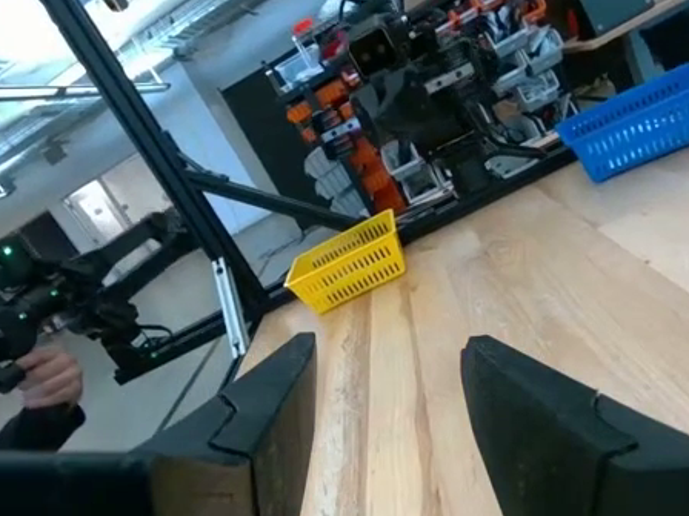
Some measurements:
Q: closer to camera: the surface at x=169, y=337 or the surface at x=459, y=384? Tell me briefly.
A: the surface at x=459, y=384
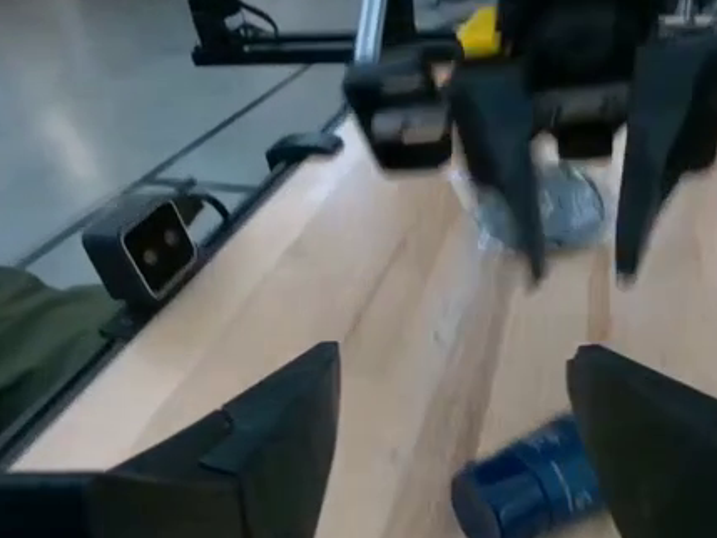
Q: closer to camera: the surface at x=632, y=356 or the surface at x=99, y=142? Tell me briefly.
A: the surface at x=632, y=356
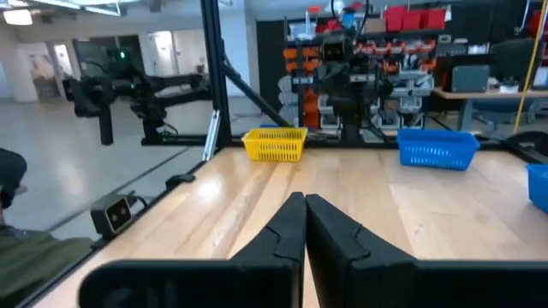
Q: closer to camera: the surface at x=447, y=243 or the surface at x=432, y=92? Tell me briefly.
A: the surface at x=447, y=243
